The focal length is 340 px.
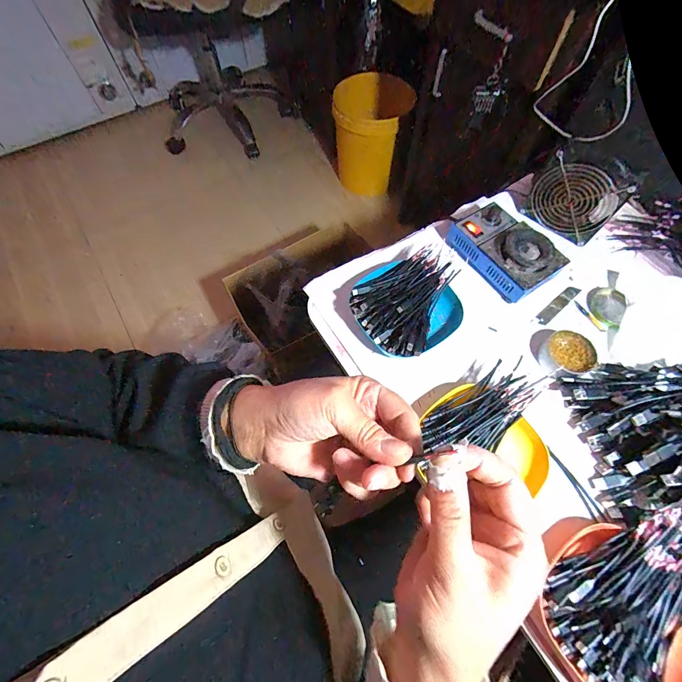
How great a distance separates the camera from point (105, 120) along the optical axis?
4.750 ft

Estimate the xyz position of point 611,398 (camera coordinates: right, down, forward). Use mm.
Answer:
(330, 69, 418)

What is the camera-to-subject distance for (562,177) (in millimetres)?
513

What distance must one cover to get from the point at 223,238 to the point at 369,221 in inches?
29.96

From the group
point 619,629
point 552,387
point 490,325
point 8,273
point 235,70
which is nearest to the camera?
point 619,629

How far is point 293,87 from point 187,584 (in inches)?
60.09

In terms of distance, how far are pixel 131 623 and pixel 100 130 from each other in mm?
1835

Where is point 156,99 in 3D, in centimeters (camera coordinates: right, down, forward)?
(-79.6, -104.1, 148.1)

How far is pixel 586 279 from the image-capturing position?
20.81 inches

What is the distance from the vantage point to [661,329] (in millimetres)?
475

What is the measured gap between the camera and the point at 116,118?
145.1cm

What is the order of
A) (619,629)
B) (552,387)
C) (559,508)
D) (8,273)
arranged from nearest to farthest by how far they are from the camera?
1. (619,629)
2. (559,508)
3. (552,387)
4. (8,273)

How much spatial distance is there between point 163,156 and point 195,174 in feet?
0.487

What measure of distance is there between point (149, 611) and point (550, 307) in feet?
1.836

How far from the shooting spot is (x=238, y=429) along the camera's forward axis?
0.253 m

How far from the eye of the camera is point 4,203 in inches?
50.30

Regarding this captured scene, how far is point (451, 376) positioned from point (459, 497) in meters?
0.289

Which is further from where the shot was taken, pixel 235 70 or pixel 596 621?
pixel 235 70

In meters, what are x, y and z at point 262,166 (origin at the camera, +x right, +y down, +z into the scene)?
(-0.343, -0.759, 1.492)

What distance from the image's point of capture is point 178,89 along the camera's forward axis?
1469 mm

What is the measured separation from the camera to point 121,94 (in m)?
1.368

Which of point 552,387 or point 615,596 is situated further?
point 552,387

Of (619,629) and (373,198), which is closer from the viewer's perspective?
(619,629)
